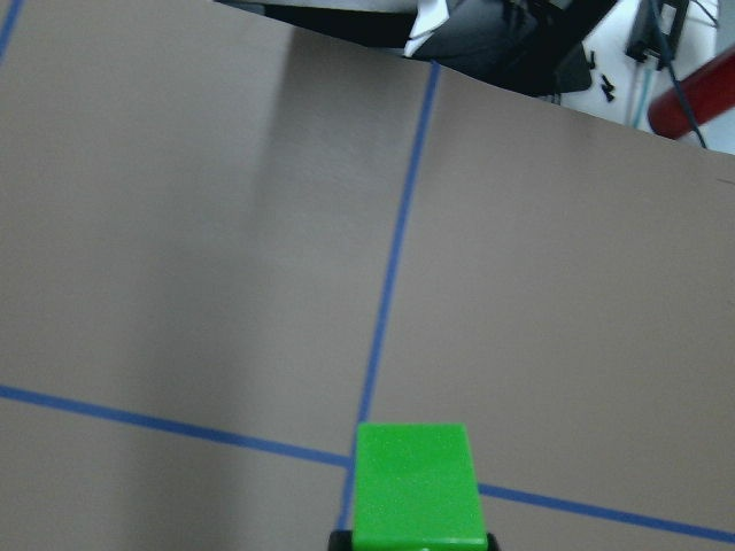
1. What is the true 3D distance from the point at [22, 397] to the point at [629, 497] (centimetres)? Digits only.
57.0
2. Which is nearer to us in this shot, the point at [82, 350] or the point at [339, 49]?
point at [82, 350]
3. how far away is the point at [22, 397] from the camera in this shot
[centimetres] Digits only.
44.7
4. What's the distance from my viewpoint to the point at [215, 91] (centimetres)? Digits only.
51.5
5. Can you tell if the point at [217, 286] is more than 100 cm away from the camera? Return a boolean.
false
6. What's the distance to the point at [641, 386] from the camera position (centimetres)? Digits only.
54.5
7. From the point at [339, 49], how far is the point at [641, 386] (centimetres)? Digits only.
46.4
